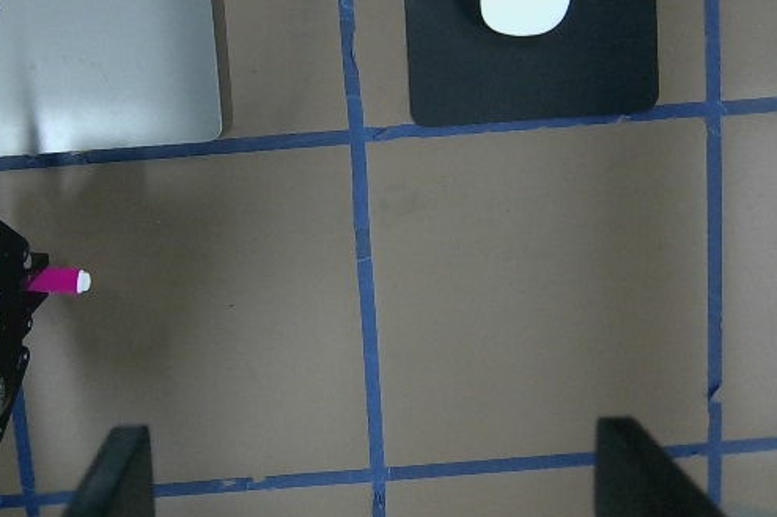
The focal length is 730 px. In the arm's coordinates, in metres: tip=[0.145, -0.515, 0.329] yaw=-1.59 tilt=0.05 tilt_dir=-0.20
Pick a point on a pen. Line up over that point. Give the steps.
Pen: at (58, 280)
Spot straight below the gripper: (332, 238)
Error right in the image: about -0.164 m
Error up in the image: about -0.014 m
Image right, in the arm's axes = (cos(yaw), sin(yaw)) = (cos(-1.59), sin(-1.59)) = (-0.019, -1.000)
Image up, in the arm's axes = (-sin(yaw), cos(yaw)) = (1.000, -0.019)
Move = error right * image right + error up * image up = -0.164 * (-0.019, -1.000) + (-0.014) * (1.000, -0.019) = (-0.011, 0.164) m
Target = tip + move = (0.145, -0.515) + (-0.011, 0.164) = (0.134, -0.351) m
Distance to move = sqrt((-0.011)^2 + 0.164^2) = 0.164 m
Lined up before moving (within 0.02 m)? 0.164 >= 0.02, so no
